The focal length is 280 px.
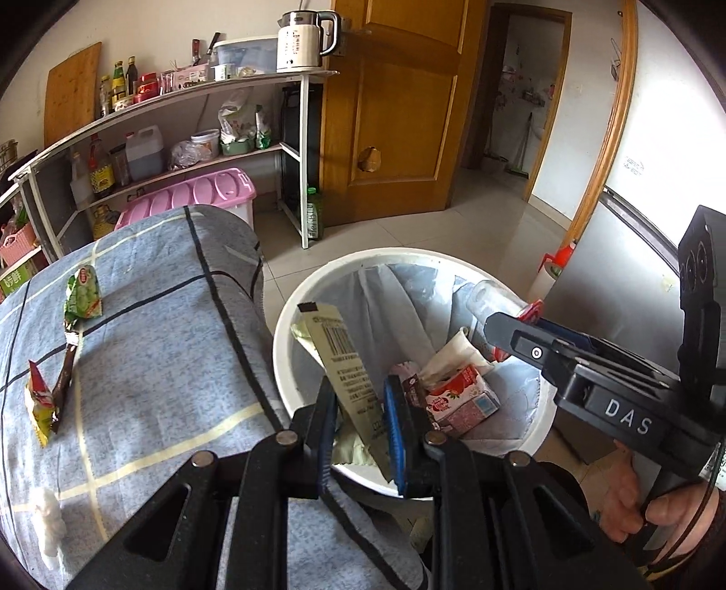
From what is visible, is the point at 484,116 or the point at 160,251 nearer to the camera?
the point at 160,251

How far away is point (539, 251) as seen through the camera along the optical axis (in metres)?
1.441

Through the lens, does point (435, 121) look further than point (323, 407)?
Yes

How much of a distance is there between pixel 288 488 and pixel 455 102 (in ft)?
5.067

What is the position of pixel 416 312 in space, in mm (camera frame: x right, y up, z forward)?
(70, 0, 333)

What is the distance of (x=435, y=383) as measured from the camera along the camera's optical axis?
31.2cm

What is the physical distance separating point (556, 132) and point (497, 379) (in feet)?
7.861

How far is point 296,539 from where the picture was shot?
11.1cm

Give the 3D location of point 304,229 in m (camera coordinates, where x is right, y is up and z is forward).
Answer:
(-0.223, 0.339, 1.097)

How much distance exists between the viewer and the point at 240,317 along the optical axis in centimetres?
22.2

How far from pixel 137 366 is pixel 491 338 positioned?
0.252 m

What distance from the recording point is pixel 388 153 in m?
1.142

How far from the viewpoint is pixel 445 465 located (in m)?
0.066

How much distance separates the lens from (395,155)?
3.823 feet

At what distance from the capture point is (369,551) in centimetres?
11.1

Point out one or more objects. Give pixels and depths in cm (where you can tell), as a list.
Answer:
- white tissue (47, 521)
- blue cloth table (150, 344): 18.3 cm
- kettle (301, 41)
- pink-lidded box (190, 194): 81.5 cm
- brown wrapper (63, 376)
- white trash bin (290, 317)

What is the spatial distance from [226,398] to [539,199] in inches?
103.37

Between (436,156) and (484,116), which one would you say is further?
(484,116)
